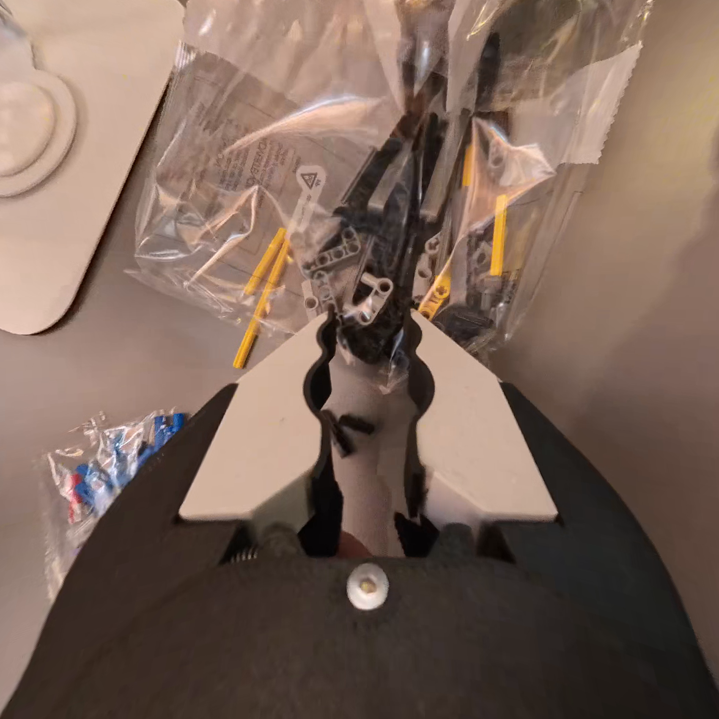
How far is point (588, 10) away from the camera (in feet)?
0.381

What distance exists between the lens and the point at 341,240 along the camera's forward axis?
14.8 centimetres

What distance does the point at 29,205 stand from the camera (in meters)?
0.209

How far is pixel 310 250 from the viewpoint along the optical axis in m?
0.152

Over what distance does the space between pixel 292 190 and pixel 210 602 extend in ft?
0.505

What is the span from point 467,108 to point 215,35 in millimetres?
125

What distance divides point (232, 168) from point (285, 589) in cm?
17.4

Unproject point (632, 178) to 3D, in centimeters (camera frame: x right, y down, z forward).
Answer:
(12.8, -8.5, 15.2)

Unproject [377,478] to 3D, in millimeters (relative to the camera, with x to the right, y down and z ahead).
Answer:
(9, 54, 157)

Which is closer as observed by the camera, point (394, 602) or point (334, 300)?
point (394, 602)

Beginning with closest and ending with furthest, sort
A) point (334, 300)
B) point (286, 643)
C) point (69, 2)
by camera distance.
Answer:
1. point (286, 643)
2. point (334, 300)
3. point (69, 2)

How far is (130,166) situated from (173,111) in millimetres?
45

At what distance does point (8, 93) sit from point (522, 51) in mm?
296

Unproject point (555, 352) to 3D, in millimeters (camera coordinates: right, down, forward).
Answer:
(89, -4, 150)

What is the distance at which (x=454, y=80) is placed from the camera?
128 mm

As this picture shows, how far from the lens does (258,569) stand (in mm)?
53

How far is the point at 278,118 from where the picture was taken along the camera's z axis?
0.506ft

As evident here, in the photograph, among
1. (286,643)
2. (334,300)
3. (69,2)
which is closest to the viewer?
(286,643)

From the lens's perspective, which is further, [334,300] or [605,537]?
[334,300]

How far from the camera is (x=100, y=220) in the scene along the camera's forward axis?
0.199 meters

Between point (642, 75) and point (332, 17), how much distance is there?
150 mm

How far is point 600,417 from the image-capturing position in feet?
0.471
